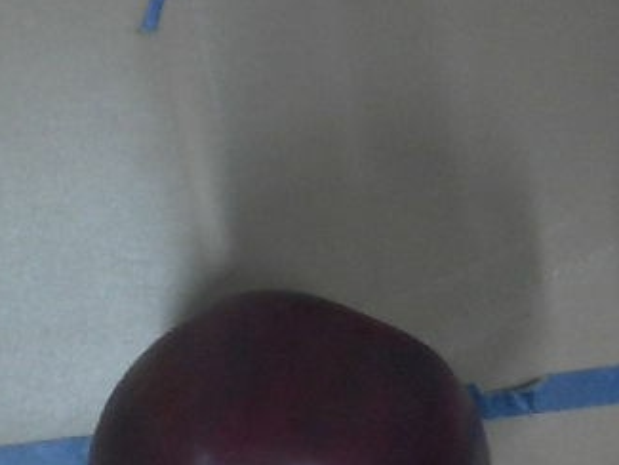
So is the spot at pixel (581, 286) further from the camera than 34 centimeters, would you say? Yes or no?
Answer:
no
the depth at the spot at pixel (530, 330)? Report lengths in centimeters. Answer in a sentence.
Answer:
The spot at pixel (530, 330) sits about 21.0 centimeters away.
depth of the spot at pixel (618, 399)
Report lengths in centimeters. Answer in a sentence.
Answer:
That's 21.4 centimeters.
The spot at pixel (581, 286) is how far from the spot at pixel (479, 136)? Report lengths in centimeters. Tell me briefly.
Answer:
Best guess: 4.2 centimeters.
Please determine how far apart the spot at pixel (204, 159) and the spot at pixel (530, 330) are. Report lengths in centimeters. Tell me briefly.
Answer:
Around 8.5 centimeters, point to point.
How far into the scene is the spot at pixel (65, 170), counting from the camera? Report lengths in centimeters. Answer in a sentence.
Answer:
The depth is 20.2 centimeters.
